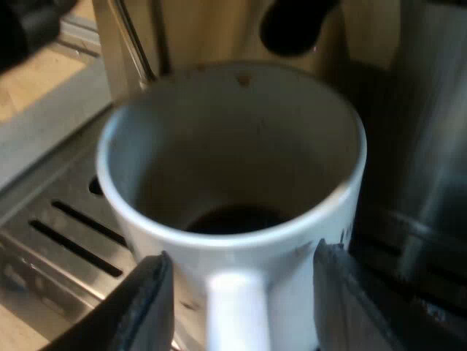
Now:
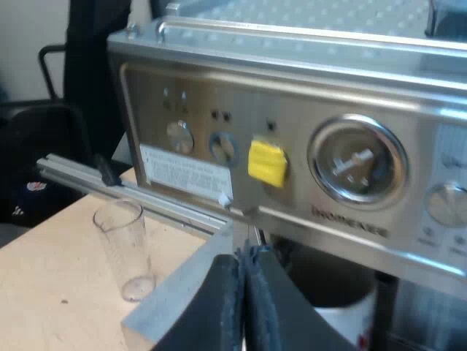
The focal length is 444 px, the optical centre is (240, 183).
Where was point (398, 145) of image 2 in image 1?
out of view
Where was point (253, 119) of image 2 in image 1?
out of view
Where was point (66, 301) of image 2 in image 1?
out of view
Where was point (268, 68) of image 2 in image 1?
out of view
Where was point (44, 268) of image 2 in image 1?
out of view
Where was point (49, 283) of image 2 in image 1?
out of view
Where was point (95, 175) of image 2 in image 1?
out of view
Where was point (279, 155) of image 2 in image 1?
out of view
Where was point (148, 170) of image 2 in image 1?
out of view
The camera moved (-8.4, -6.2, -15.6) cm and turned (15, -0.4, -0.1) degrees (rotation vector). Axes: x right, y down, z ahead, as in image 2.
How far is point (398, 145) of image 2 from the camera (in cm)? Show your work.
In image 1: out of view, so can't triangulate
Estimated depth ≈ 19.1 cm
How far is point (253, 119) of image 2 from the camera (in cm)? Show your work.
In image 1: out of view, so can't triangulate
Estimated depth ≈ 22.5 cm
